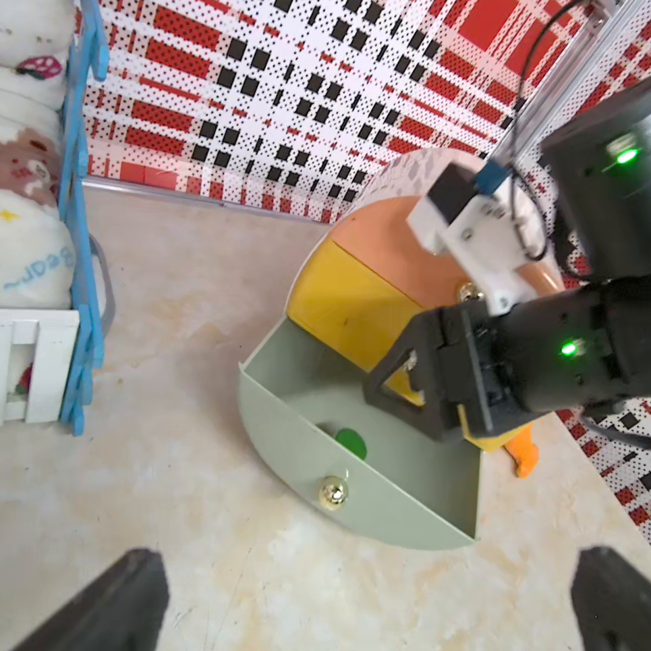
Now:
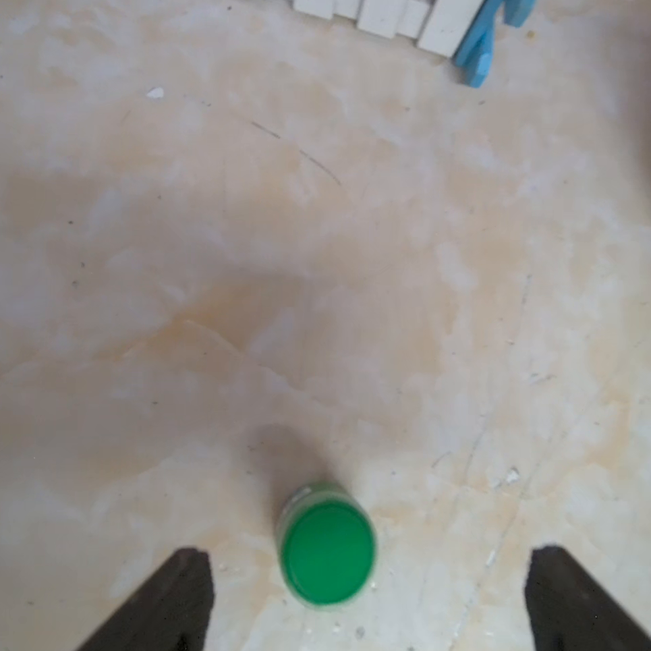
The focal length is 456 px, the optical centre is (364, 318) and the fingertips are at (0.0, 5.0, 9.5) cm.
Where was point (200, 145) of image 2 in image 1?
out of view
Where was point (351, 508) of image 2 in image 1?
out of view
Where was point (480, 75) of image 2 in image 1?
[79, 429]
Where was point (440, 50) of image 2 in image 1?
[45, 420]
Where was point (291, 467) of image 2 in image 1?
out of view
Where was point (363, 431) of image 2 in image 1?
out of view
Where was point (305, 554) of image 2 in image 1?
out of view
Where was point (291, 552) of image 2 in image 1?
out of view
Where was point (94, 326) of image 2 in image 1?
out of view
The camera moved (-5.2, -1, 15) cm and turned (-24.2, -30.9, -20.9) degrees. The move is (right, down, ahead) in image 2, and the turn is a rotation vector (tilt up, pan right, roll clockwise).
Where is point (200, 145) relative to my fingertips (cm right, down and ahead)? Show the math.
In image 1: out of view, so can't triangulate
Depth by eye ≈ 19.8 cm
Right of the camera ≈ -7.1 cm
Down from the camera ≈ -7.0 cm
From the fingertips = (right, down, depth) - fingertips = (-7.1, -7.0, 19.8) - (0.0, 5.0, 9.5) = (-7.1, -12.0, 10.3) cm
Between the fingers? no
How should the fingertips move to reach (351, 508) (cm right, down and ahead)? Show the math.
In image 1: out of view, so can't triangulate
Depth by eye ≈ 15.5 cm
Right of the camera ≈ -0.4 cm
Down from the camera ≈ 6.1 cm
From the fingertips = (right, down, depth) - fingertips = (-0.4, 6.1, 15.5) - (0.0, 5.0, 9.5) = (-0.4, 1.1, 6.0) cm
Between the fingers? no
